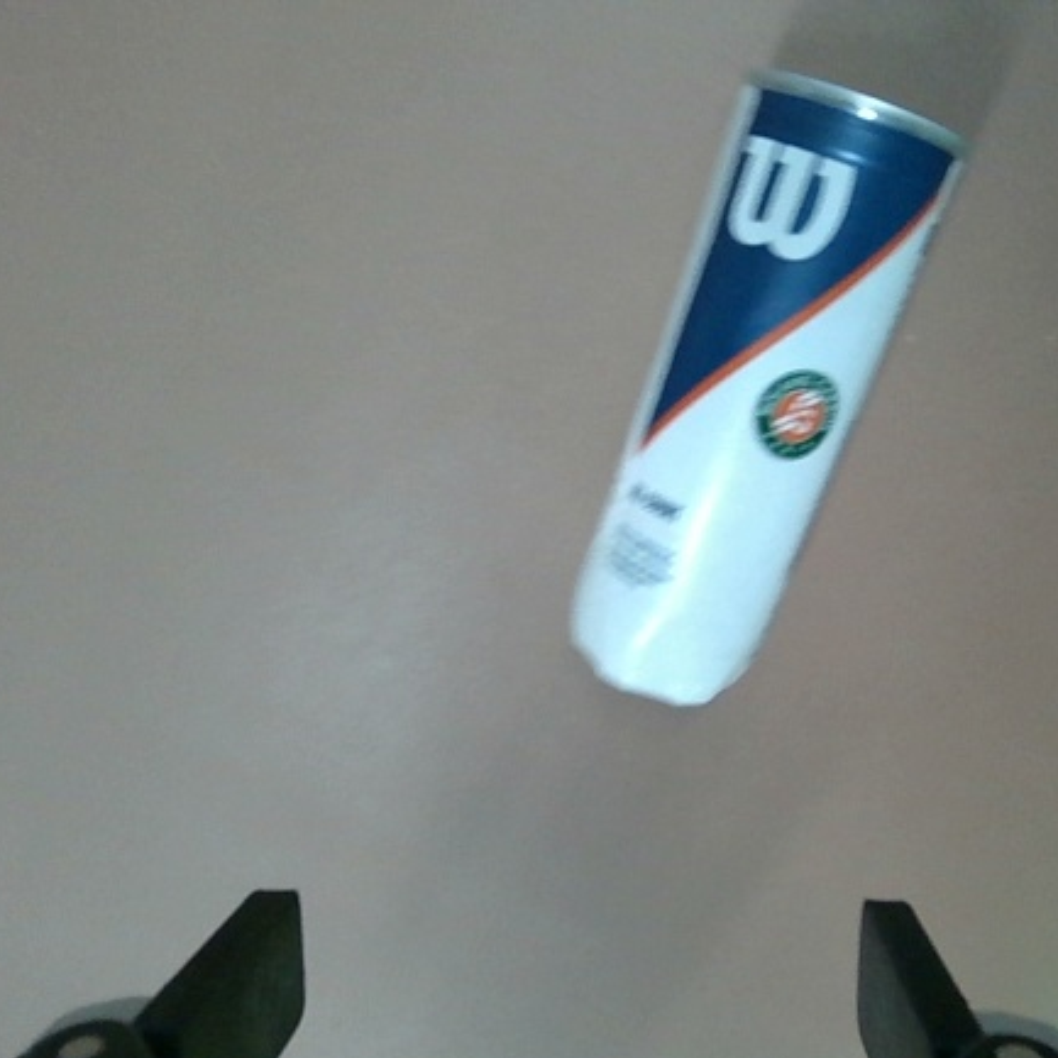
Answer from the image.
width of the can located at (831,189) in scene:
7 cm
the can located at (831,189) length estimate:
21 cm
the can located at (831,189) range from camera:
28 cm
